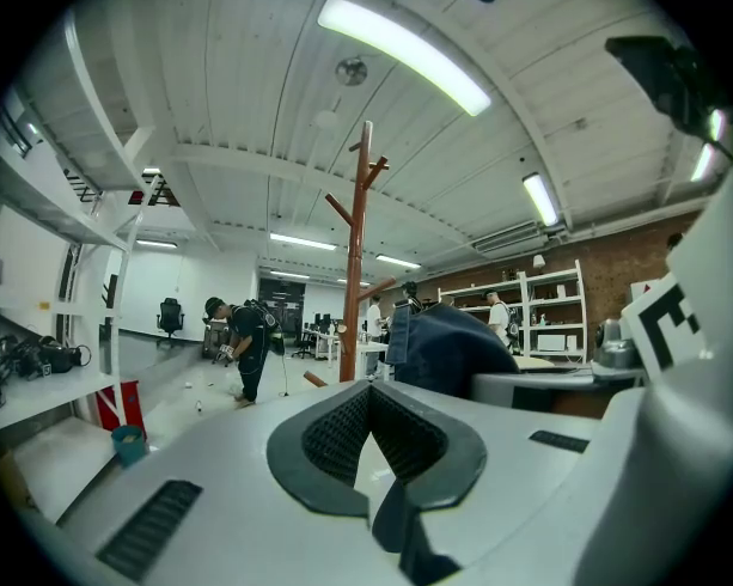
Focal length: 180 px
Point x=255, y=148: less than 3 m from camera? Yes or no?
Yes.

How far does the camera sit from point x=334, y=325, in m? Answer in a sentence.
From where the picture was taken, point x=334, y=325 is about 4.227 m away.

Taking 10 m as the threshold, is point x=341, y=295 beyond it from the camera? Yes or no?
No.

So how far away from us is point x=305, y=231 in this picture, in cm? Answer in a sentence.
The camera sees point x=305, y=231 at a depth of 346.6 cm.

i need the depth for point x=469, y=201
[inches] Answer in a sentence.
The estimated depth of point x=469, y=201 from the camera is 89.9 in.

